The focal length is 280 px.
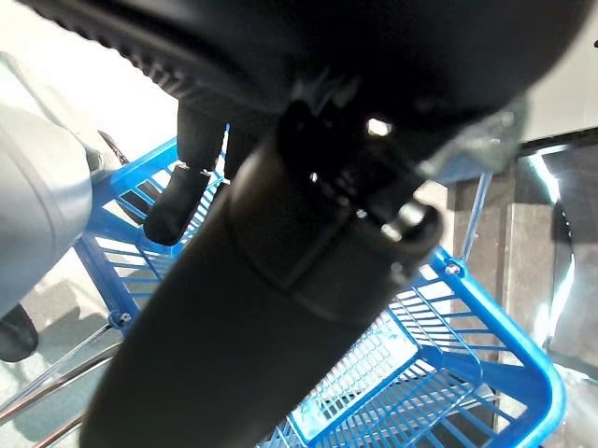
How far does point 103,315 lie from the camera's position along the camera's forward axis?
457 mm

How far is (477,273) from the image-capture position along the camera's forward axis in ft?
2.232

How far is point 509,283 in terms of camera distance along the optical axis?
621 millimetres

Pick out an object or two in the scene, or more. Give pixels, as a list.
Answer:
- blue basket (486, 373)

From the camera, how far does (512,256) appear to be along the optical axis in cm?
61.8
